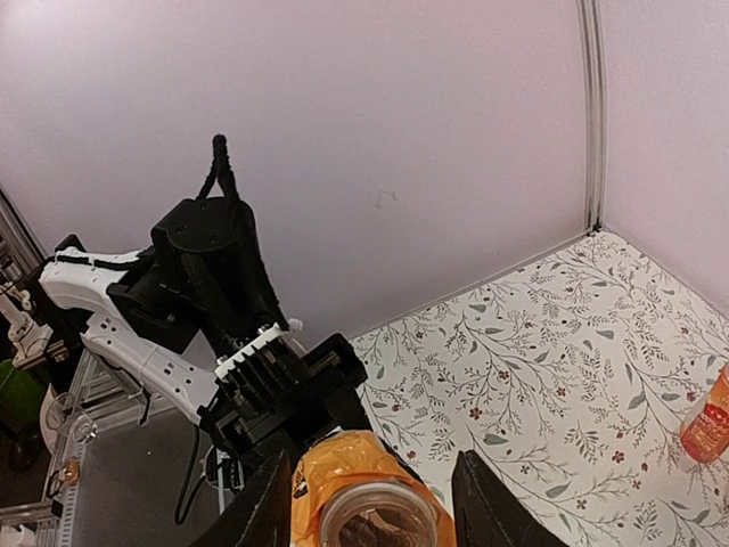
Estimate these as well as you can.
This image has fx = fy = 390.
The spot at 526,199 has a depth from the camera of 70.0 centimeters.
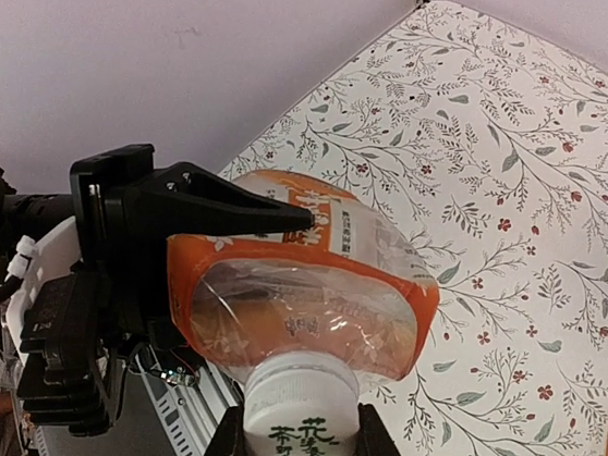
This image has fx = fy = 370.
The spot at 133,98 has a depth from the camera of 50.5 centimeters.
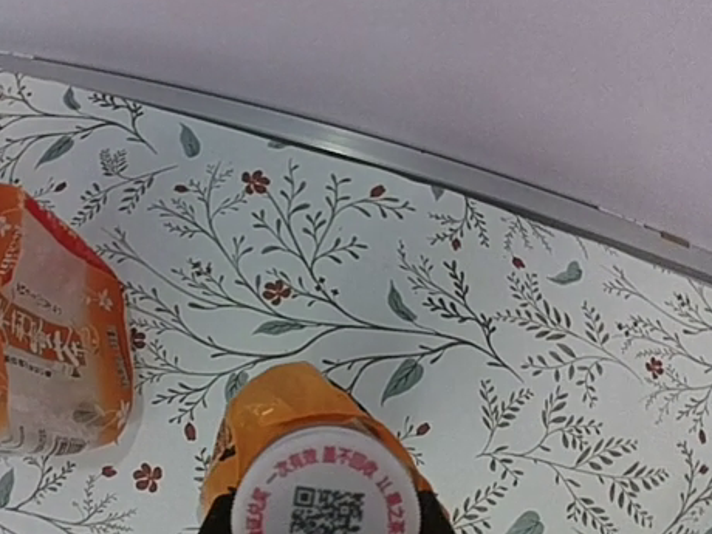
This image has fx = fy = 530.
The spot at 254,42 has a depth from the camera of 30.5 centimeters.
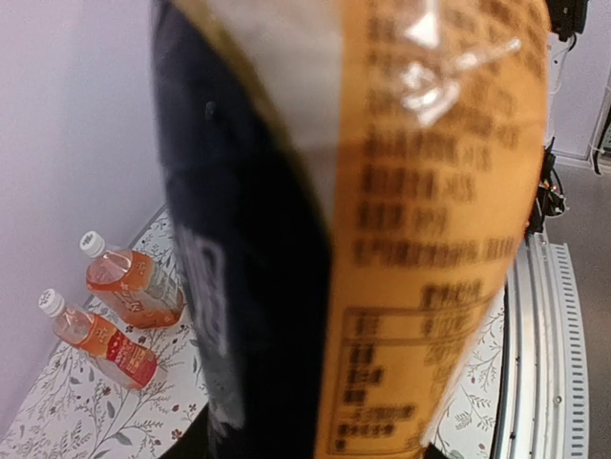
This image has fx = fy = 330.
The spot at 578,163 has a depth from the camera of 58.9 centimeters.
